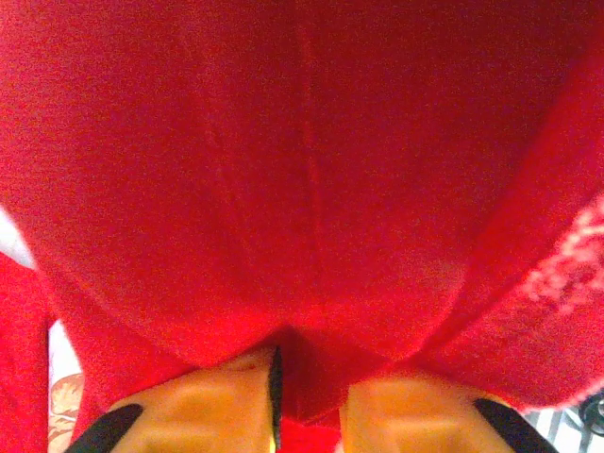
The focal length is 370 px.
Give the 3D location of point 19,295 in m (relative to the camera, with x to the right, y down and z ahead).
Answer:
(-0.176, 0.043, 0.228)

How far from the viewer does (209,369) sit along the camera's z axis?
2.99 inches

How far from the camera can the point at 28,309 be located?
22.4 cm

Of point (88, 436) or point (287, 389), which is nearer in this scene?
point (88, 436)

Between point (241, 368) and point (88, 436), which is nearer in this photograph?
point (88, 436)

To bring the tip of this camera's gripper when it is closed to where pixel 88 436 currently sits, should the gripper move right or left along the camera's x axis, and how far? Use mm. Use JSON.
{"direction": "left", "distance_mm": 34}

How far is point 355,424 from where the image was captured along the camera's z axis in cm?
6.0

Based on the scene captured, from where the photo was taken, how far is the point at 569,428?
319 millimetres

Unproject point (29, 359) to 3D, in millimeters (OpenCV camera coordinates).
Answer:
(-158, 77, 212)

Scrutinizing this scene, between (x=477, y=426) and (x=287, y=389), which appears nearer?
(x=477, y=426)

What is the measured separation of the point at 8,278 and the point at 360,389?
25.6 cm

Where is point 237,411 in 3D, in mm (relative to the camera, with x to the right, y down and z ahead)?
(-11, 31, 62)

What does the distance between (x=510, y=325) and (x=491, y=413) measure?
15 millimetres

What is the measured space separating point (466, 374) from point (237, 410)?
0.044m

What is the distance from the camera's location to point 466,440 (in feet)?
0.177

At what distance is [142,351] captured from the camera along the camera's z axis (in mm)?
75

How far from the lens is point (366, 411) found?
0.200 ft

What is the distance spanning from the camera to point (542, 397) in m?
0.074

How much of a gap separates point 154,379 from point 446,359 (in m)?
0.059

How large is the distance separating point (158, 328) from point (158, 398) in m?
0.013

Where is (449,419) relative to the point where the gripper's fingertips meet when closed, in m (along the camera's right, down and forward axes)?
(0.022, -0.004, -0.035)

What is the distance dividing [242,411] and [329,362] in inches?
0.90

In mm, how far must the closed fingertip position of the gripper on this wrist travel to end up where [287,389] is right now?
10

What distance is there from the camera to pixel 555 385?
7.3 cm
